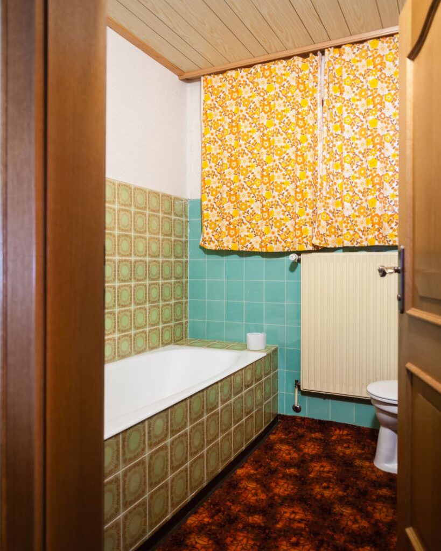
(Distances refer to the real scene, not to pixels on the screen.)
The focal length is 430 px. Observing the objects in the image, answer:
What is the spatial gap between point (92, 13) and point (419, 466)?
4.33 feet

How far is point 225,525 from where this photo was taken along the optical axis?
5.88 ft

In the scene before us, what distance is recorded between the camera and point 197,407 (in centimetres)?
199

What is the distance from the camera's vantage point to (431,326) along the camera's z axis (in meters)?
1.06

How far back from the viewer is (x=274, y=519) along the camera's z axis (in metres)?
1.83

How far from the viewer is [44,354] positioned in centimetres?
71

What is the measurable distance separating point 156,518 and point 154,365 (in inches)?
48.2

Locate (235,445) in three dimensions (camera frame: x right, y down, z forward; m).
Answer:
(0.08, 0.92, 2.34)

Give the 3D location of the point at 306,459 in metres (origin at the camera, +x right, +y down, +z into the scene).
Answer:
(0.48, 1.03, 2.40)

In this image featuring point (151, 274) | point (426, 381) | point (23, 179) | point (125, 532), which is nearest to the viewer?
point (23, 179)

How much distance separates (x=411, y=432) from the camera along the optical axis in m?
1.25

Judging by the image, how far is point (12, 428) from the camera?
733 millimetres

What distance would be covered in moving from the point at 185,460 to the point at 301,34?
2.49 meters

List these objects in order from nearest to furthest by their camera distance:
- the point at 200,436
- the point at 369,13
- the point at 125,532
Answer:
the point at 125,532 < the point at 200,436 < the point at 369,13

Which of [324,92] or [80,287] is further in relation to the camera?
[324,92]

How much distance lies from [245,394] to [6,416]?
190 centimetres

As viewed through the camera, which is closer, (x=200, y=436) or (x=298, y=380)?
(x=200, y=436)

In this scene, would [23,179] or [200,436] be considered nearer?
[23,179]

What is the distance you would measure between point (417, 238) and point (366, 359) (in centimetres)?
172

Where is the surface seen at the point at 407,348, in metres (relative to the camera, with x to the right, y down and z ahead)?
(0.55, 0.21, 1.26)

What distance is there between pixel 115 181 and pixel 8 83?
1.91 meters

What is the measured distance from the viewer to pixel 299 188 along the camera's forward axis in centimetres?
291

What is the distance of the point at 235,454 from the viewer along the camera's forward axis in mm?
2334
